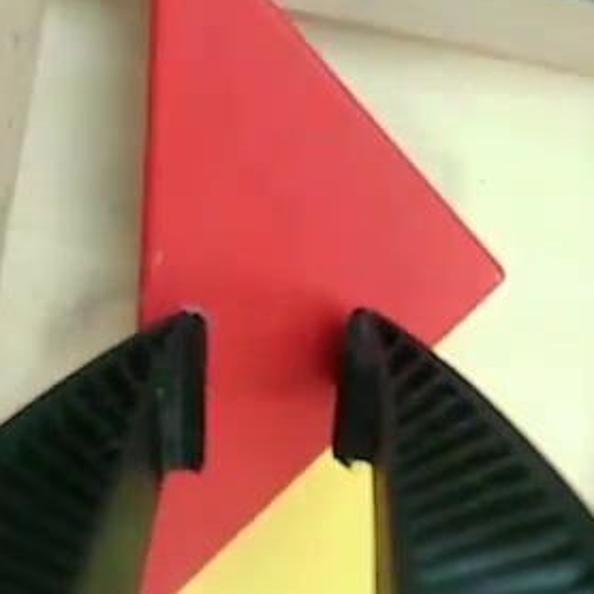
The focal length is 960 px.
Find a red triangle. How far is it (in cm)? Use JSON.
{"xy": [291, 216], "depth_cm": 12.7}
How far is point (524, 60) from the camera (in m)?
0.141
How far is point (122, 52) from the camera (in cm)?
13.3
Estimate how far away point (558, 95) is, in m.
0.146
